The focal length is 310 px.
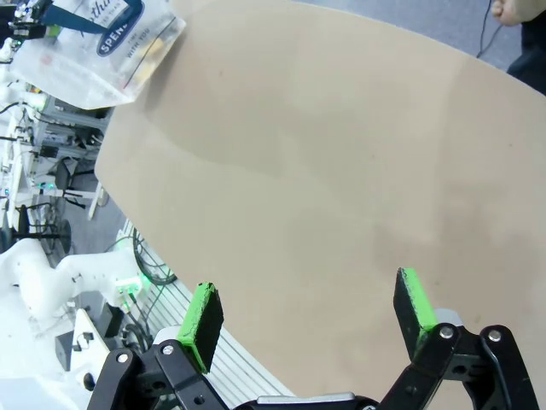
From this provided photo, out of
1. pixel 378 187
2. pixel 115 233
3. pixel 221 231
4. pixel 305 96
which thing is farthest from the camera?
pixel 115 233

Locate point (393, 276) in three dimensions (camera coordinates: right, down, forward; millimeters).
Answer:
(164, 89, 396)

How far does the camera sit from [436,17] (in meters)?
1.108

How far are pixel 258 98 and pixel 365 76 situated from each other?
0.632ft

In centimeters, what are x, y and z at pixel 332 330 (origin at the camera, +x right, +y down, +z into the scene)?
(8.8, 17.9, 43.8)

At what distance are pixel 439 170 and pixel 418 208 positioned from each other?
6.0cm

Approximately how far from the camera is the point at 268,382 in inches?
25.81

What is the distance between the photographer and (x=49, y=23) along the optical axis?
0.391 metres

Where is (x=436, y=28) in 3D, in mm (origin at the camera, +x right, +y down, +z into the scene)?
(749, -839, 1112)

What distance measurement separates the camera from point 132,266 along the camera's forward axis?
908 millimetres

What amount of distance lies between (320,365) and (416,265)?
21.7 centimetres

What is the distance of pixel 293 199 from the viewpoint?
0.482 meters

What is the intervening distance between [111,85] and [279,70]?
0.356 metres

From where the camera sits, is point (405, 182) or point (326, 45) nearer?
point (405, 182)

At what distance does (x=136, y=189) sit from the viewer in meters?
0.706

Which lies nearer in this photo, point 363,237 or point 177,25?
point 363,237

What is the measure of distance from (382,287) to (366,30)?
0.396 m

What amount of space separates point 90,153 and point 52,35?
201.7 cm

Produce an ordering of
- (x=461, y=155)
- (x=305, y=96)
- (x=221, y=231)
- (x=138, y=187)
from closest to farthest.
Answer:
1. (x=461, y=155)
2. (x=305, y=96)
3. (x=221, y=231)
4. (x=138, y=187)

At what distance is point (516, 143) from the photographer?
31.1cm

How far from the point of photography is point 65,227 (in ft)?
9.685

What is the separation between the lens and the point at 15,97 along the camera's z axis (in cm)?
173.4
